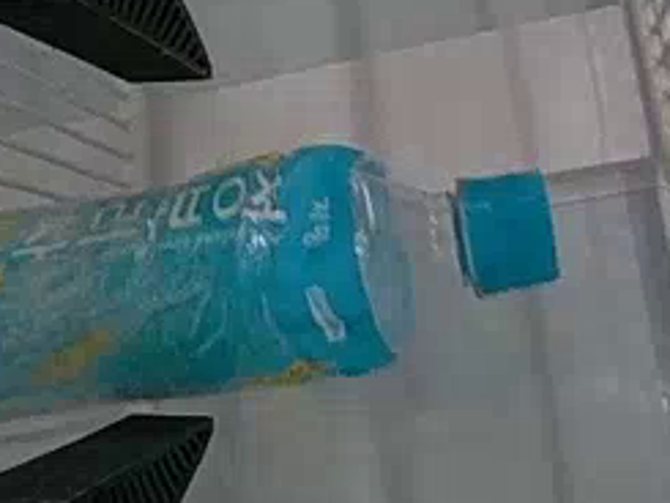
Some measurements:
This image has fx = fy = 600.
Measure pixel (570, 255) to the blue bottle at (165, 288), straight line. (in inches) Roughly is fine. Just the number.
8
Depth difference? pixel (272, 83) vs. pixel (570, 255). (in inches) Roughly is fine. Just the number.
2
If I'm looking through this camera, how far away is pixel (86, 157)? (in inches) Roughly is fine. Just the number.
13
I need to know which is nearer the camera, pixel (17, 266) or pixel (567, 6).
pixel (17, 266)
